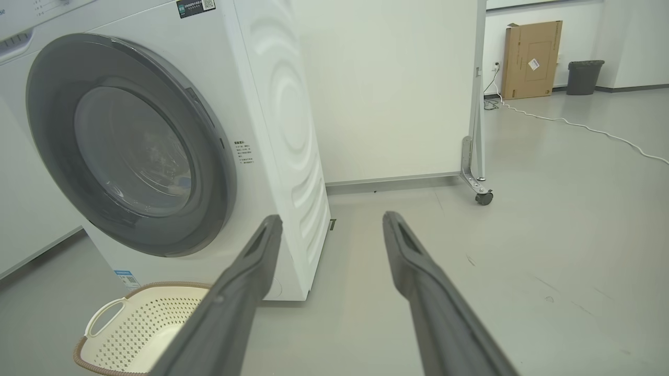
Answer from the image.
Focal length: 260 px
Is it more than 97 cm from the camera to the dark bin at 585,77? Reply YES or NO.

YES

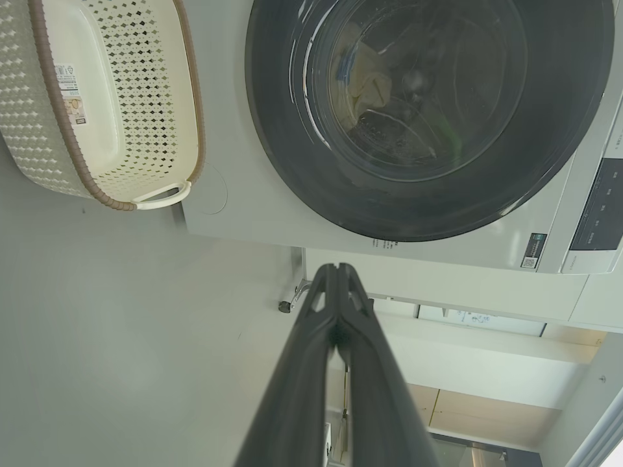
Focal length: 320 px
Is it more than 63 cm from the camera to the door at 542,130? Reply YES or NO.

NO

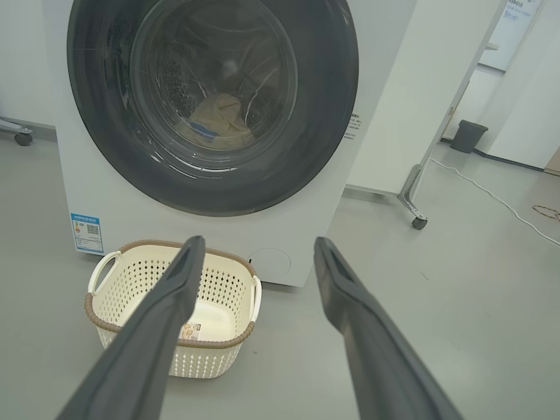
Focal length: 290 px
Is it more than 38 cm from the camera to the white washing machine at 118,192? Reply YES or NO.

YES

